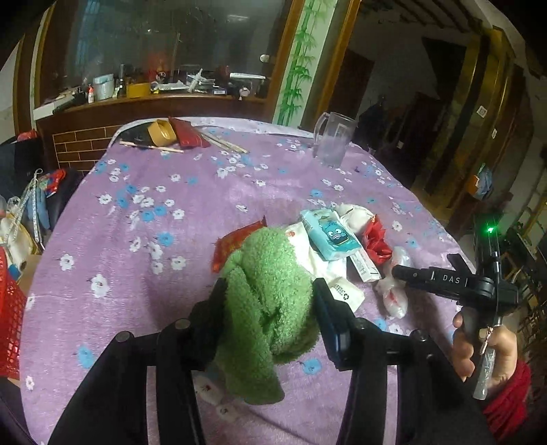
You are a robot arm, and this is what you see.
Question: Relative to the camera, is the dark red pouch at 186,135 farther off than the teal tissue pack at 330,236?
A) No
B) Yes
Answer: B

Question: How far away does the spot at 124,261 sit from the point where this was shot?
A) 30.0 cm
B) 20.5 cm
C) 43.9 cm
D) 14.0 cm
Answer: B

Question: what is distance of the purple flowered tablecloth at 164,240 to the camera
A) 14.6 cm
B) 24.7 cm
Answer: B

Question: Let me know whether the yellow tape roll at 162,132 is farther from the camera than 24 cm.
A) No
B) Yes
Answer: B

Question: camera to the green fluffy cloth at 267,284 distance pls
A) 4.8 cm
B) 10.0 cm
Answer: B

Question: Estimate how far from the lens the spot at 442,195 is.
A) 308.8 cm
B) 73.5 cm
C) 150.7 cm
D) 632.8 cm
Answer: C

Question: Find the difference in distance from the camera, the spot at 148,137 versus the spot at 152,306.
A) 22.6 cm
B) 13.7 cm
Answer: A

